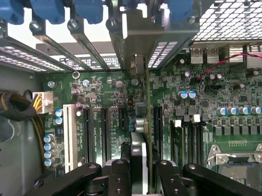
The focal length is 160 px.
Report the depth value at the motherboard at (229,102). (in inches) Format: JSON
Answer: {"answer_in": 7.5}
Depth-wise, how much farther is point (216,66) than point (213,9)? (in inches) Format: JSON
Answer: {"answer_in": 3.6}
Find the distance between the gpu at (141,163) and the motherboard at (229,102). (in inches) Format: JSON
Answer: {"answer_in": 5.5}
What is the depth value of the gpu at (141,163)? (in inches) Format: JSON
Answer: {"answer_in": 4.6}
Pick the nearer of point (238,132) and point (181,42). Format: JSON
Answer: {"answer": "point (181,42)"}
what depth is point (70,72) at
(in inches) Format: JSON
Answer: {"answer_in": 7.5}
Depth estimate for point (112,67), please. (in inches) Format: JSON
Answer: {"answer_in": 7.0}
